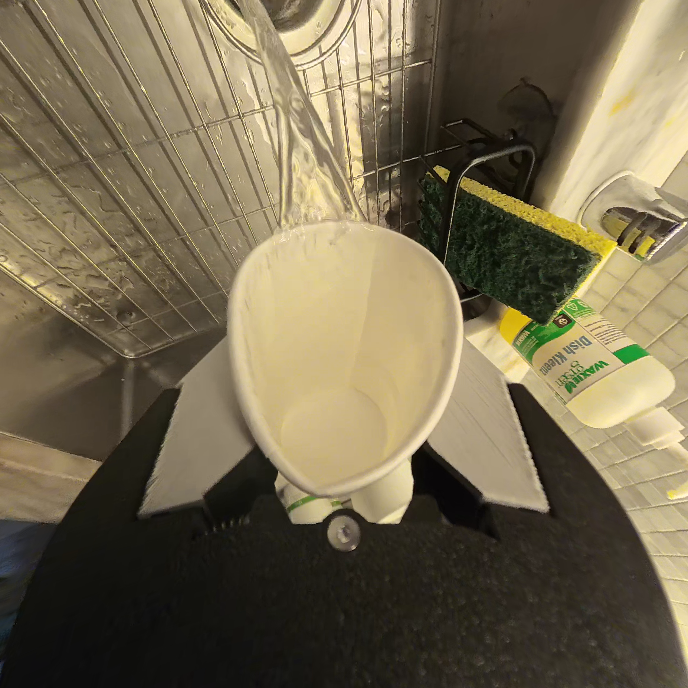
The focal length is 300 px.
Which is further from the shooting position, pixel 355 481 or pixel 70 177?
pixel 70 177

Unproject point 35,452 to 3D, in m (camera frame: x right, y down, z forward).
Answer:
(-0.232, 0.082, 0.229)

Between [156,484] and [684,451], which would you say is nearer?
[156,484]

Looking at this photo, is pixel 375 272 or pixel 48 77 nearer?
pixel 375 272

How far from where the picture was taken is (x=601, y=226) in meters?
0.223

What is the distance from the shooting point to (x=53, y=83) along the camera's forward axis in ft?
0.667

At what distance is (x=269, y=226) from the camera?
332 millimetres

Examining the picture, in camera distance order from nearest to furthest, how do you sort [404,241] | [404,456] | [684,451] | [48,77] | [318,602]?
[318,602] < [404,456] < [404,241] < [48,77] < [684,451]

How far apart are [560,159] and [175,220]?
32.5cm

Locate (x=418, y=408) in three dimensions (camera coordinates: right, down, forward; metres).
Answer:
(0.022, 0.019, 0.087)

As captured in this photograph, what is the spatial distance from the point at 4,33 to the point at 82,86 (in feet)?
0.122

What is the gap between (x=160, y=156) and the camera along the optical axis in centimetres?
25.3

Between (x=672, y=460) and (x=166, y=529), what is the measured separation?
494 millimetres

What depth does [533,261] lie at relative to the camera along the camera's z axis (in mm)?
233

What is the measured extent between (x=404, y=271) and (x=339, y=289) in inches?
1.13

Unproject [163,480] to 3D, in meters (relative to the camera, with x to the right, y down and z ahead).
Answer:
(-0.038, 0.029, 0.065)

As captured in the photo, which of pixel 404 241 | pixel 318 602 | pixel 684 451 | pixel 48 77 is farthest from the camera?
pixel 684 451

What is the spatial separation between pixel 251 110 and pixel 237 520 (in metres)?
0.305

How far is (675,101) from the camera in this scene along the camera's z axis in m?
0.185

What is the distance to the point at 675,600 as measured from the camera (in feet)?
1.317

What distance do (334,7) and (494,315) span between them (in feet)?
0.987

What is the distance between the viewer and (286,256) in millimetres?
112

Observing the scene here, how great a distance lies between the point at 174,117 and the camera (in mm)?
237
